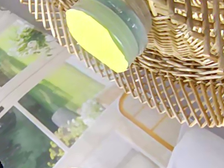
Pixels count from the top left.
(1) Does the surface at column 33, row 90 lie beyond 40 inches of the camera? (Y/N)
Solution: N
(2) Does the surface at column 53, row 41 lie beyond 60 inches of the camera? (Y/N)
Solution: N
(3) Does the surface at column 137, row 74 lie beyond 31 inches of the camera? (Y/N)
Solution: N
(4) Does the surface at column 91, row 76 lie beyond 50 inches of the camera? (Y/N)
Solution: N
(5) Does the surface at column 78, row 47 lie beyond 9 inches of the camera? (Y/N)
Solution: Y
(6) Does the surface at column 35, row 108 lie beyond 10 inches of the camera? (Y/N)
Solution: Y
